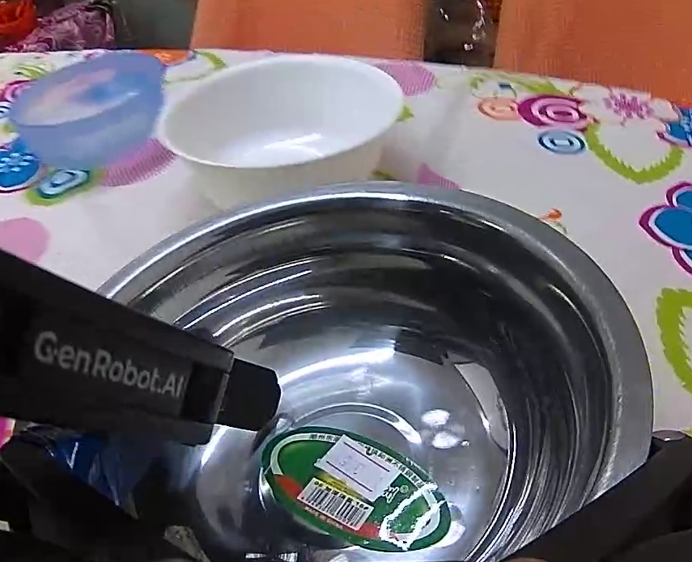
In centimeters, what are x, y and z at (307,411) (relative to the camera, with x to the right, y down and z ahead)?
(-1.0, 3.4, 15.2)

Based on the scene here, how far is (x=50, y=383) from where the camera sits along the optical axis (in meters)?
0.065

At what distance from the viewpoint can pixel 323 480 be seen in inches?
5.38

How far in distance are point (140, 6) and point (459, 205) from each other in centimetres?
166.5

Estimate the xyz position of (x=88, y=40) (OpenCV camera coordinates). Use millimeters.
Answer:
(-662, -607, 1363)

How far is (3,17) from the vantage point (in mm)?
1311

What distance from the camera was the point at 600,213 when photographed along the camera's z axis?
27.4cm

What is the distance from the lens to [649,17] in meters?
0.672

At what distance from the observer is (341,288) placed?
0.164 m

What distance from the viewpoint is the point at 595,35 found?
2.315ft

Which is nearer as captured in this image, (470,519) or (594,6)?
(470,519)

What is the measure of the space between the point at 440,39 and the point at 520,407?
975mm

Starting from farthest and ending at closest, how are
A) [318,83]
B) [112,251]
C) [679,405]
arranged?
[318,83]
[112,251]
[679,405]

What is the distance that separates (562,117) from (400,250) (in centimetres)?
24.1

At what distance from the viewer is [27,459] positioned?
0.079 metres

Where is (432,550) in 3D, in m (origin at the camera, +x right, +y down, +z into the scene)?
(0.019, 0.060, 0.124)

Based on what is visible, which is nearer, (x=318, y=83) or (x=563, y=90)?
(x=318, y=83)

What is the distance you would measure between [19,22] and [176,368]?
1.598 metres

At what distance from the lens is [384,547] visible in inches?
4.94

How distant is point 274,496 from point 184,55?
0.406m

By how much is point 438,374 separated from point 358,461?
0.101 feet

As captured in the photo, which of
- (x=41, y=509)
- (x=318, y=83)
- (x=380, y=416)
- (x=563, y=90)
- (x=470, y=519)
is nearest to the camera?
(x=41, y=509)

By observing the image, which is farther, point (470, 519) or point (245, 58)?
point (245, 58)
